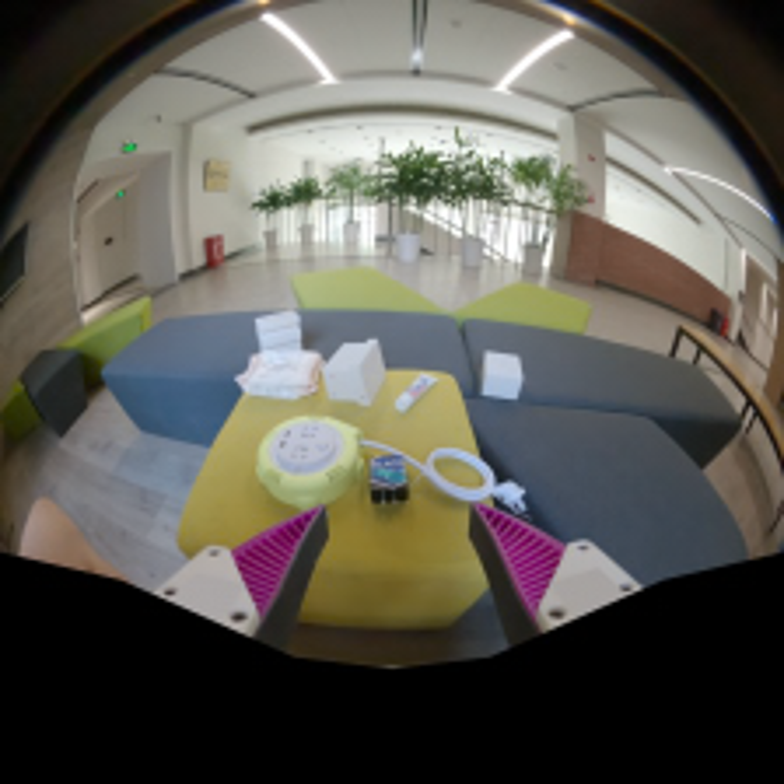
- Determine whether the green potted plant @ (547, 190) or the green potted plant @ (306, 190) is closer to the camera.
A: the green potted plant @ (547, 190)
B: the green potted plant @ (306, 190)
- A: the green potted plant @ (547, 190)
